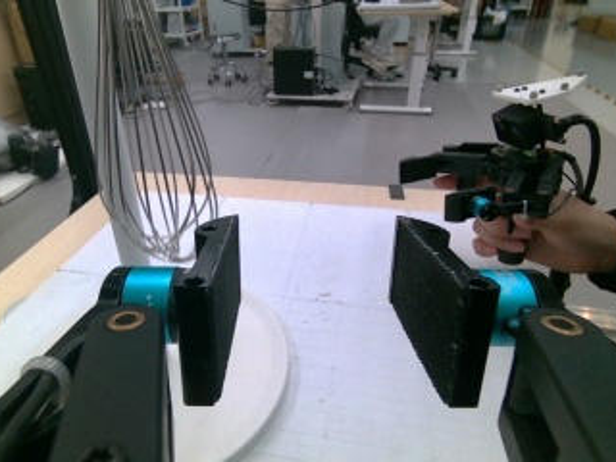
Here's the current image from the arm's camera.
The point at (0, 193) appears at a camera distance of 6 ft.
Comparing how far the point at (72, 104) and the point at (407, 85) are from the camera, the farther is the point at (407, 85).
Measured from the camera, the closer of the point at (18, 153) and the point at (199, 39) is the point at (18, 153).
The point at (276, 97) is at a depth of 10 ft.
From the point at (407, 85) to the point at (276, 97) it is 4 ft.
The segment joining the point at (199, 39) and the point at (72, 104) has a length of 14 ft.
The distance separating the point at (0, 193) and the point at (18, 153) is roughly 1 ft.
